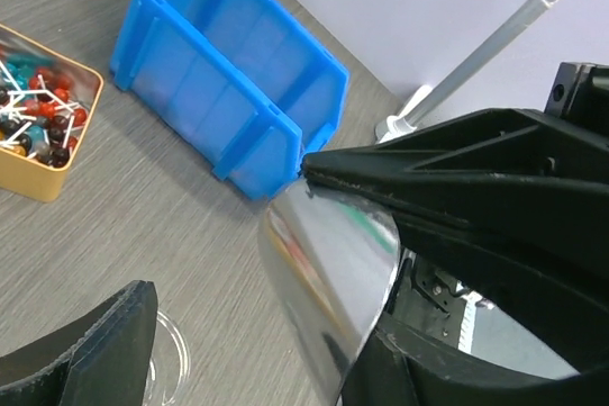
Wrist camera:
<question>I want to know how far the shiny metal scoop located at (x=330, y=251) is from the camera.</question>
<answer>approx. 12.9 cm</answer>
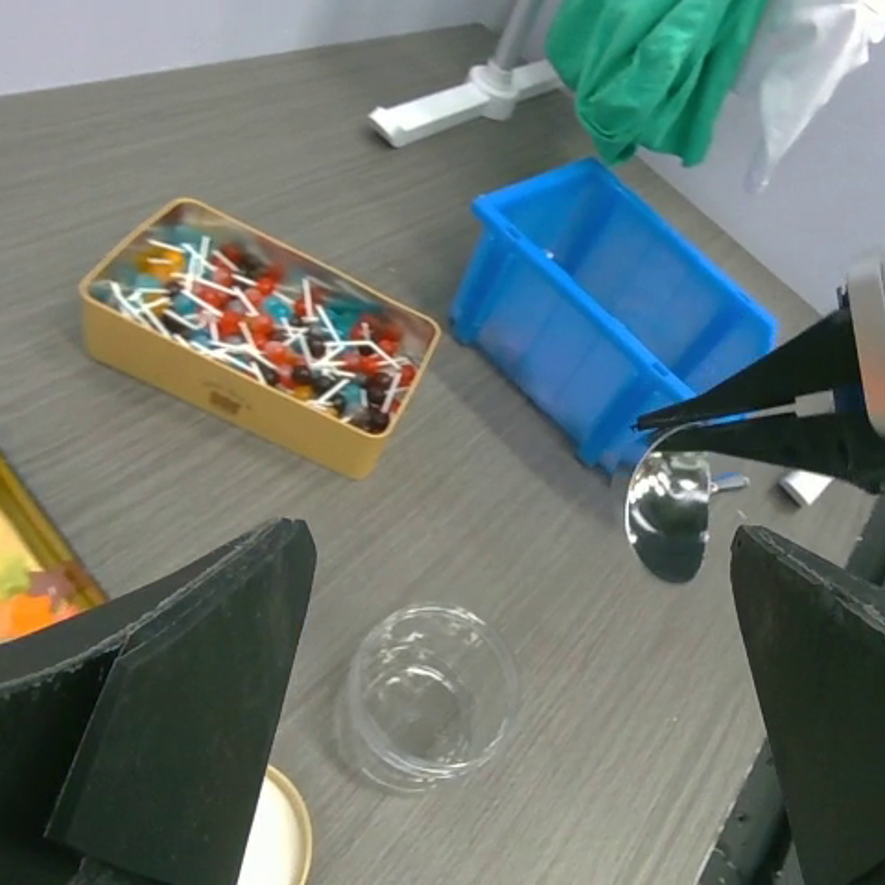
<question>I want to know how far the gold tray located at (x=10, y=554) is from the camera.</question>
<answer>approx. 34.8 cm</answer>
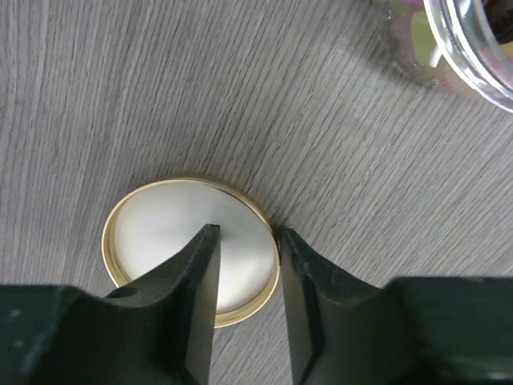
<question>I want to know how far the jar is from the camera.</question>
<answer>approx. 7.0 cm</answer>
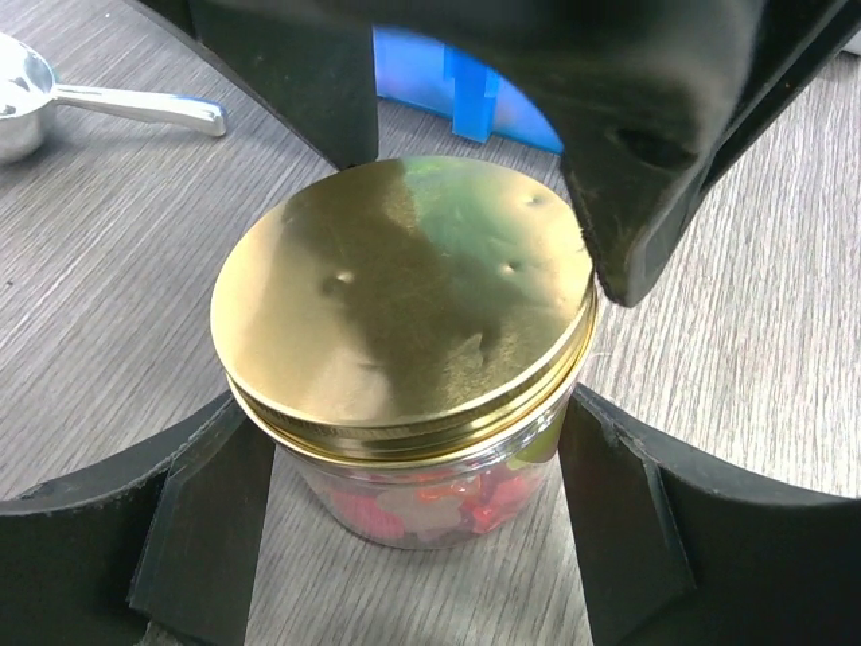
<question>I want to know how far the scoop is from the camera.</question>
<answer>approx. 21.7 cm</answer>
